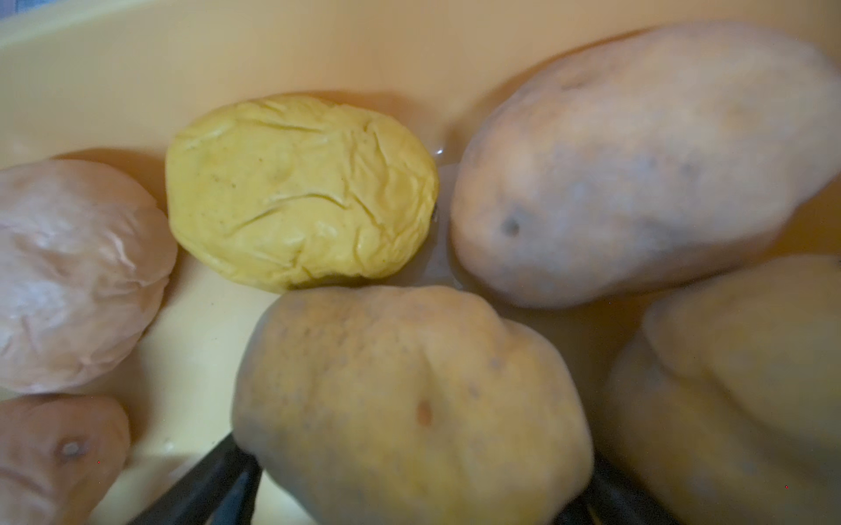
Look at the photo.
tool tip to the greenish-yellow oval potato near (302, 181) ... 77mm
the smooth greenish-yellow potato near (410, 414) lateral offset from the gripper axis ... right 1mm
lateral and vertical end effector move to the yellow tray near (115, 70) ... left 77mm / up 95mm
